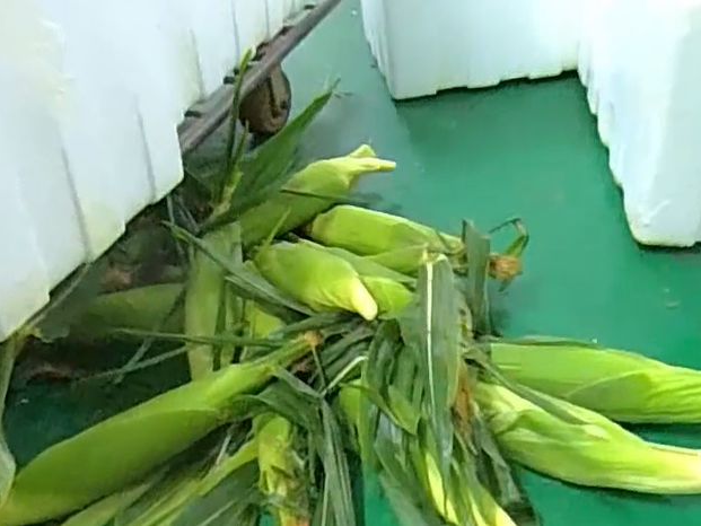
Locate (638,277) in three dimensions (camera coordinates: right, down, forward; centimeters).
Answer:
(33.9, 1.7, 81.1)

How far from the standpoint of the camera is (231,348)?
2.158 feet

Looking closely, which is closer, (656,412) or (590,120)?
(656,412)

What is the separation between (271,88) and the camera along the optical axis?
3.724ft

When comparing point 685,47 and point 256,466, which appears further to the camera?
point 685,47

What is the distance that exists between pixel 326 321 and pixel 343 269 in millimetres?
54

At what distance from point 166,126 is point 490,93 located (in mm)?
696

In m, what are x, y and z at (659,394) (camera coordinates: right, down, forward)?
(0.266, 0.113, 0.593)

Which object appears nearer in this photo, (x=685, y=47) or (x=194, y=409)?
(x=194, y=409)

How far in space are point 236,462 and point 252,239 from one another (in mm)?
295

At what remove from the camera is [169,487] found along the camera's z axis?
0.61 metres

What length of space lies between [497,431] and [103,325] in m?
0.44

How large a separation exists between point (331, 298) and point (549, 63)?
147.5cm

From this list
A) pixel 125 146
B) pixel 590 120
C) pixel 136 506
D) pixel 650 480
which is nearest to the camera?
pixel 650 480

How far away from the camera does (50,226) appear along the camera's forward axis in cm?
58.8

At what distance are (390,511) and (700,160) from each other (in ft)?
1.64

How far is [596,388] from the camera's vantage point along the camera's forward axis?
0.61m

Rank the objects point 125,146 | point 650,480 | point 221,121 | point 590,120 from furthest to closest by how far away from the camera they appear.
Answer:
point 590,120 → point 221,121 → point 125,146 → point 650,480

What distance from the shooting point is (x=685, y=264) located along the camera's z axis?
2.646ft

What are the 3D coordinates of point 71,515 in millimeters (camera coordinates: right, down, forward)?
(-239, 217, 597)

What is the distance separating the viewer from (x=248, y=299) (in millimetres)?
709

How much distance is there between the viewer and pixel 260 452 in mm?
614

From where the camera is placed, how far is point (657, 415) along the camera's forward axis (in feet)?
1.97
